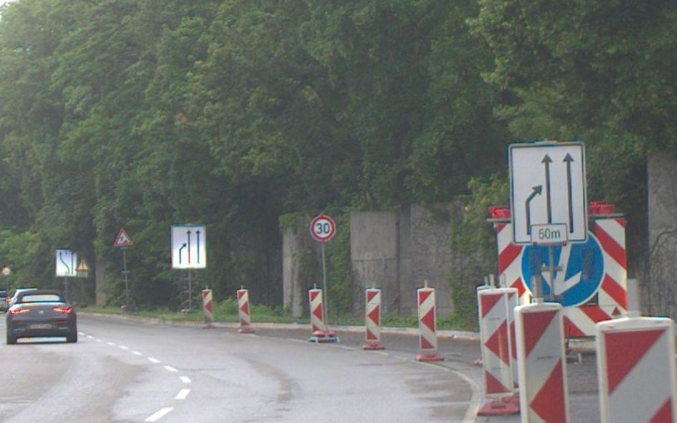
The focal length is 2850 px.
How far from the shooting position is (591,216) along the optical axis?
4599cm

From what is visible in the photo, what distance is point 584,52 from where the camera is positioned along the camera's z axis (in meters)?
55.8

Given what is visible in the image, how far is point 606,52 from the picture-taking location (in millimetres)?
54863

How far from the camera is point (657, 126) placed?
55639 mm

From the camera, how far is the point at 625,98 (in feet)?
182
